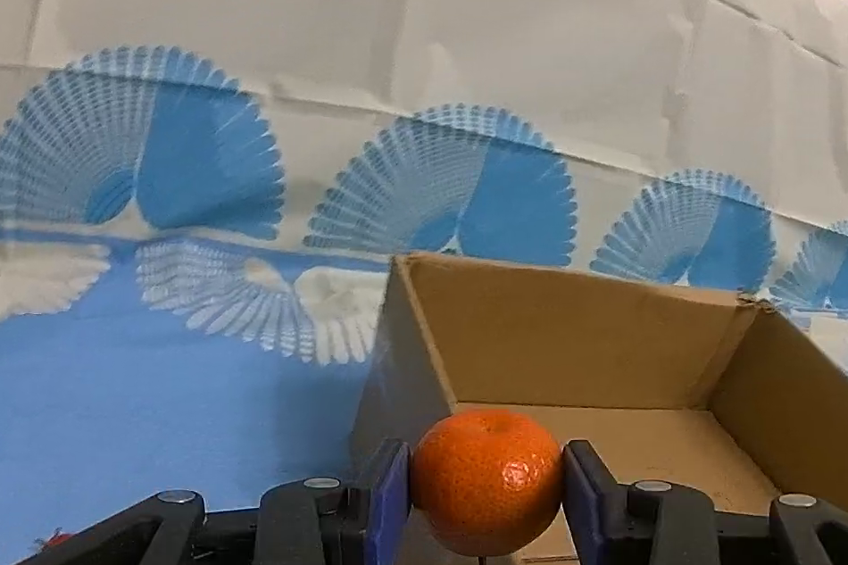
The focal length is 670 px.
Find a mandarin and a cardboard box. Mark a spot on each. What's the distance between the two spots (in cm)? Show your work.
Mandarin: pixel (486, 473), depth ~ 13.5 cm
Cardboard box: pixel (704, 389), depth ~ 49.8 cm
Gap in the image plane ~ 17.2 cm
Depth gap = 49.8 - 13.5 = 36.3 cm
Distance = sqrt(gap in the image plane**2 + depth gap**2) = sqrt(17.2**2 + 36.3**2) = 40.2 cm
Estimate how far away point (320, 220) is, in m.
0.577
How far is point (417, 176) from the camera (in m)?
0.601
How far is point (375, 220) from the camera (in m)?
0.599
